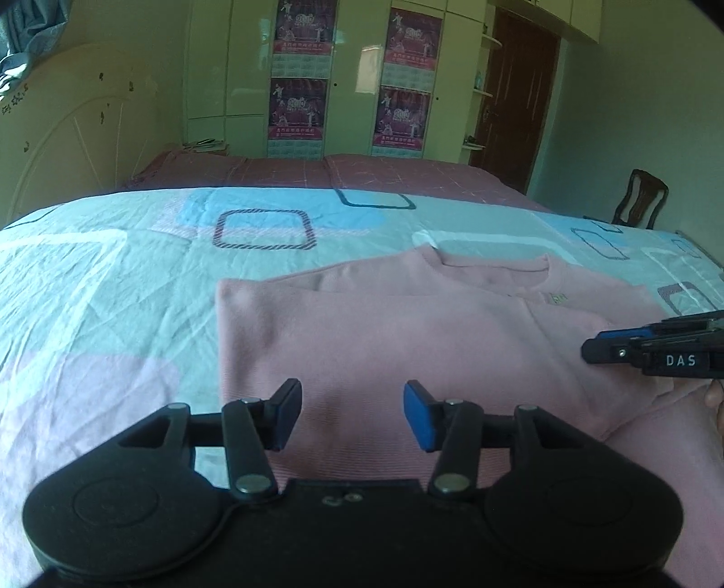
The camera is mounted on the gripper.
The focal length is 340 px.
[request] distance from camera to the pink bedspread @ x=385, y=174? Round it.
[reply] 148 cm
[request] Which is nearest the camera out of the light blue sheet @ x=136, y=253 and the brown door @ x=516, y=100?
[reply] the light blue sheet
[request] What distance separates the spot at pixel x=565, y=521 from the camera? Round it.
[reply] 4 cm
